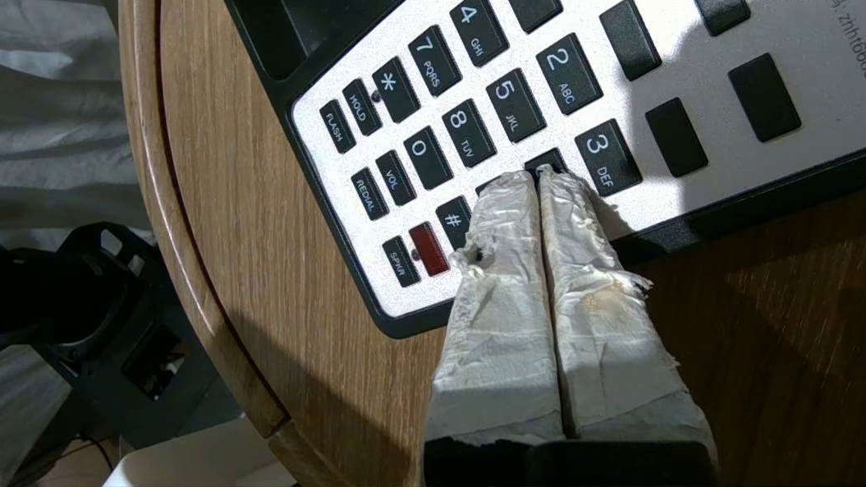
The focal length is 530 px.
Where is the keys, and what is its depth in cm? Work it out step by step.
Position in the image: (503, 98)
Endpoints: (502, 77), (529, 135)
Size in pixels = sqrt((529 - 502)^2 + (135 - 77)^2) = 64 px
Actual size: about 1.6 cm
Depth = focal length * actual size / size in pixels = 530 * 1.6 / 64 = 13.2 cm
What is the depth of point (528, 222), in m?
0.11
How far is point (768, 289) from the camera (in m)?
0.14
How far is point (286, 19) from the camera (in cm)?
17.1
